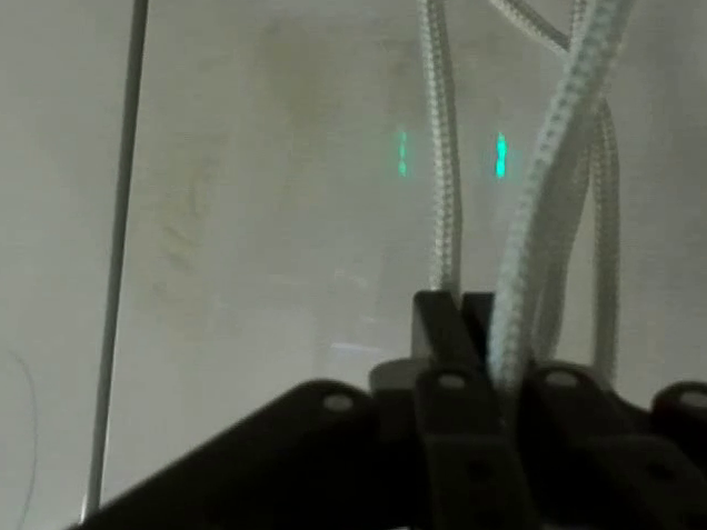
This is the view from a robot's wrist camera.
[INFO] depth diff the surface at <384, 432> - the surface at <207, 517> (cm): 3
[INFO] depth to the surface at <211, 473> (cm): 10
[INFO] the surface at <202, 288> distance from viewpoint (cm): 29
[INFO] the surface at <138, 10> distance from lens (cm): 31
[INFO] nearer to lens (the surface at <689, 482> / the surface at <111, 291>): surface at <689, 482>
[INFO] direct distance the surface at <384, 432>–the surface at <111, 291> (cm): 20
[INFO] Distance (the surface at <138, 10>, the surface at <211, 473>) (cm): 25
